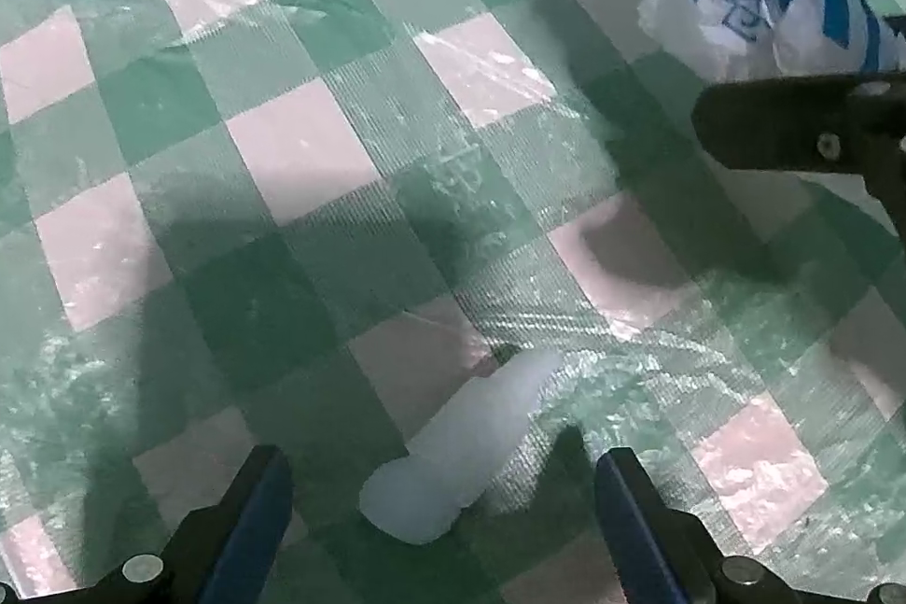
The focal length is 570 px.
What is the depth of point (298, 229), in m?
0.138
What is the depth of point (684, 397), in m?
0.138
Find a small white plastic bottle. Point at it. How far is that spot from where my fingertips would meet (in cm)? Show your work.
Where the fingertips would meet: pixel (437, 453), depth ≈ 13.1 cm
Small white plastic bottle: pixel (456, 456), depth ≈ 12.1 cm
Ahead = object depth - fingertip depth = 12.1 - 13.1 = -1.0 cm
Right of the fingertips ≈ 0.4 cm
Down from the fingertips ≈ -0.2 cm
Distance = √(ahead² + right² + down²) = √((-1.0)² + 0.4² + (-0.2)²) = 1.1 cm
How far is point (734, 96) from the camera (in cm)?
9.4
